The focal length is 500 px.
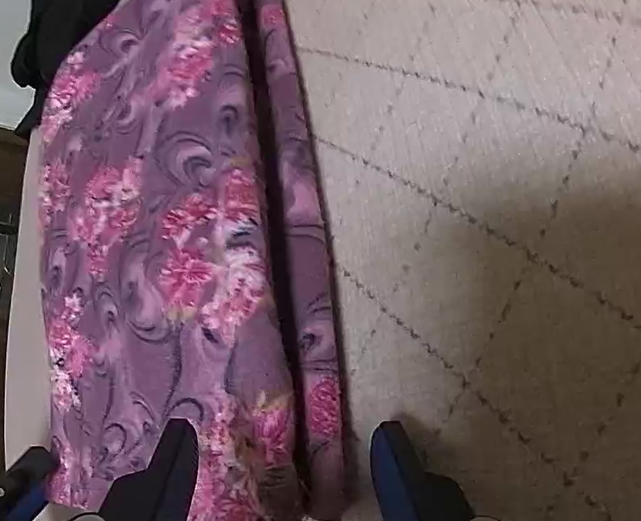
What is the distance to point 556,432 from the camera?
3.65 inches

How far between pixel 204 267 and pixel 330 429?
6.4 centimetres

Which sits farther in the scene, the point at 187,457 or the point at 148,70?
the point at 148,70

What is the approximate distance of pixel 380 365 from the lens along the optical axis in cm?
13.3

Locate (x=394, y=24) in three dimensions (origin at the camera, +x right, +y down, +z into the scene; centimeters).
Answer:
(2.7, -8.3, 15.9)

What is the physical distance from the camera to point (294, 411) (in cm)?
13.2

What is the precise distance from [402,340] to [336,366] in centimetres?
2.3

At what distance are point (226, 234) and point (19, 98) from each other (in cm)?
131.9

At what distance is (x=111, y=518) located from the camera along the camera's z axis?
75 mm

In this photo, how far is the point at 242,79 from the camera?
167 millimetres

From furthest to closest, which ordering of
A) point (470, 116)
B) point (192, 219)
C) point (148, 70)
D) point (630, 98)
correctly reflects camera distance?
point (148, 70) → point (192, 219) → point (470, 116) → point (630, 98)

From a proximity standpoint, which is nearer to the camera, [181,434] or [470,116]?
[181,434]

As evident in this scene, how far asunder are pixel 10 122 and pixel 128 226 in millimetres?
1223

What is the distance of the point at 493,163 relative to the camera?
11.9 cm

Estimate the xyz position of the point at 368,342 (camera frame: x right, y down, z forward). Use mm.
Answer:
(14, 23, 138)

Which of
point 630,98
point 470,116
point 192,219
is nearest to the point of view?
point 630,98

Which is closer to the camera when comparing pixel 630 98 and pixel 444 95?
pixel 630 98

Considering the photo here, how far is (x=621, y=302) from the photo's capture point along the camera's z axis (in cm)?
8.8

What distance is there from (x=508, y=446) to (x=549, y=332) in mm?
27

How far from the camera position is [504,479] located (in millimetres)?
99

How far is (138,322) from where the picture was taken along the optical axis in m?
0.181

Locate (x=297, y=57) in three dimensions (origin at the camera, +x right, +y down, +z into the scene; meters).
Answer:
(-0.009, -0.087, 0.201)

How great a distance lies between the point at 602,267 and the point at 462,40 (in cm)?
8.0
